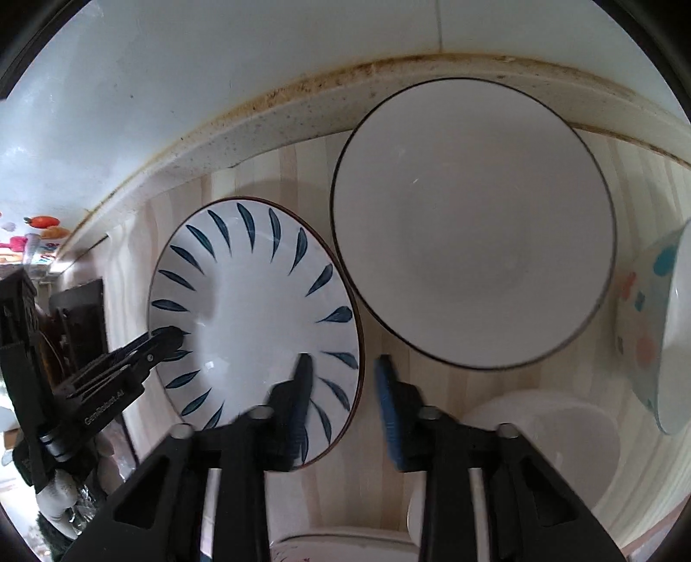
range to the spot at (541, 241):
11.5 cm
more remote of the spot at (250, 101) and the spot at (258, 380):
The spot at (258, 380)
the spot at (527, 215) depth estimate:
11.6 cm
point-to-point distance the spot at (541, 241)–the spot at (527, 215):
1.6 cm
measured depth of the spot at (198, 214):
14.9 cm
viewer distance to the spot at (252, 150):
15.1 cm
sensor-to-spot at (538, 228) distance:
11.5 cm
